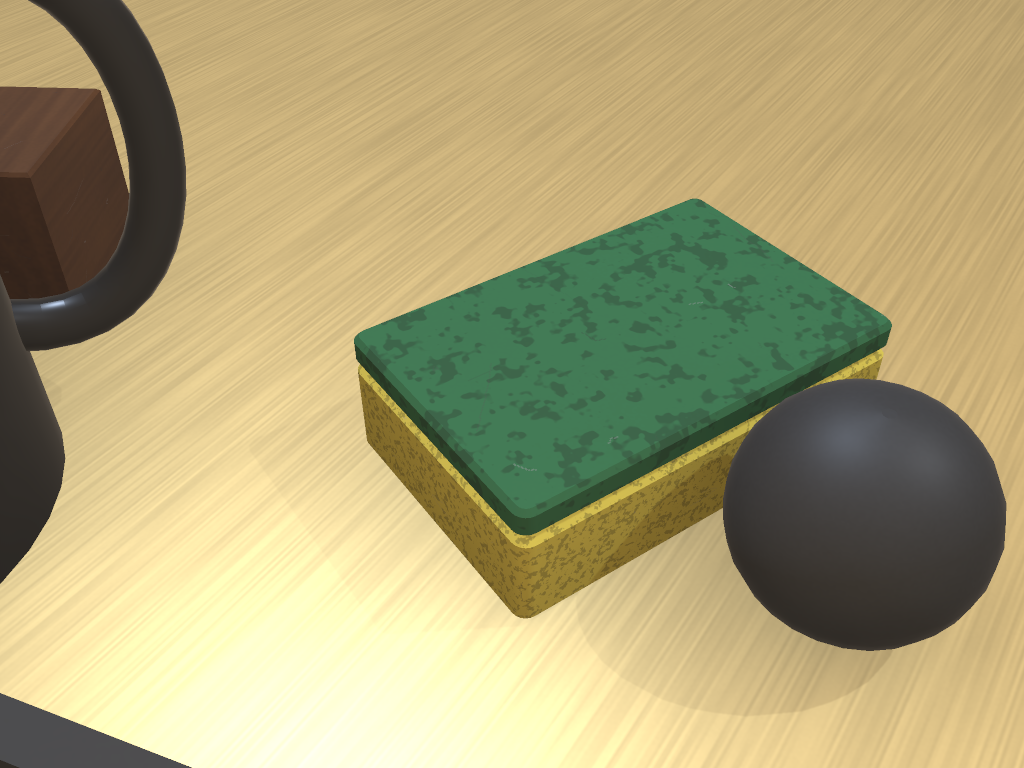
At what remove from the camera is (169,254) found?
7.85 inches

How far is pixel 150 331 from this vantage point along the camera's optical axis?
24.2 centimetres

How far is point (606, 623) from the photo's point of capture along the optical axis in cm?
18.0

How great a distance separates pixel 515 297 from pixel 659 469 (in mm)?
47

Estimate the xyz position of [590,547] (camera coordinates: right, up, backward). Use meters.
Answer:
(0.013, -0.027, -0.177)

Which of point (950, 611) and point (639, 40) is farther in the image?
point (639, 40)

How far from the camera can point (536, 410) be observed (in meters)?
0.179

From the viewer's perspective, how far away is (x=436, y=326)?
0.645ft

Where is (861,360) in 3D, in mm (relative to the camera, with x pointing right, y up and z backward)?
(66, 4, -199)

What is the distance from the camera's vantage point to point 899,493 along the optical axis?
0.490 feet

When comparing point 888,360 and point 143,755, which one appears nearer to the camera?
point 143,755

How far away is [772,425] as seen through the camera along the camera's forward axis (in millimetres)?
165

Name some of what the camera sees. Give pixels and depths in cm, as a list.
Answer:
- sponge (601,392): 18.2 cm

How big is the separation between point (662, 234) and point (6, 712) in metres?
0.164

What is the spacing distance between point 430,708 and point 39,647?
0.067 metres

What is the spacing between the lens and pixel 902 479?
0.491ft

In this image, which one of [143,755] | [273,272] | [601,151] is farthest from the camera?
[601,151]
